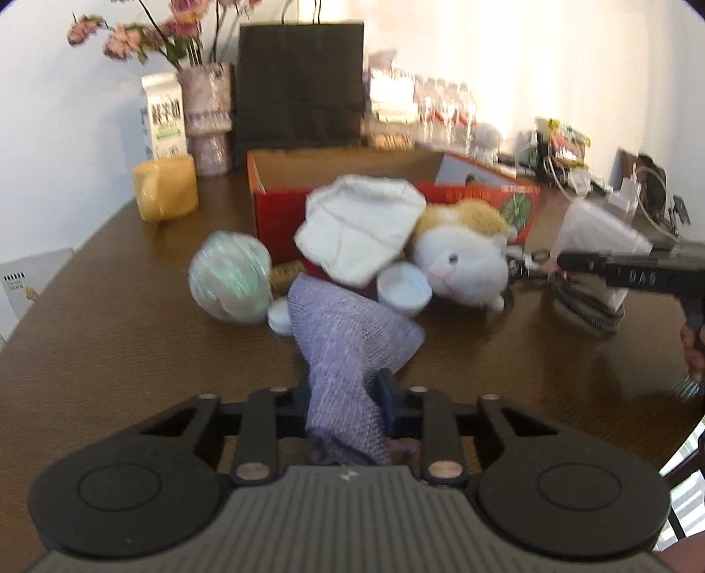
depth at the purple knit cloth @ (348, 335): 0.139 m.
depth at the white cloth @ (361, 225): 0.243 m.
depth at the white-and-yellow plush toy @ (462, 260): 0.211 m.
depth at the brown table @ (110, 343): 0.204 m.
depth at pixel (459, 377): 0.196 m.
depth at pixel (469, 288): 0.210 m.
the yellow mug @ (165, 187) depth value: 0.380 m.
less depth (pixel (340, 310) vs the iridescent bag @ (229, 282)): Pixel (340, 310).
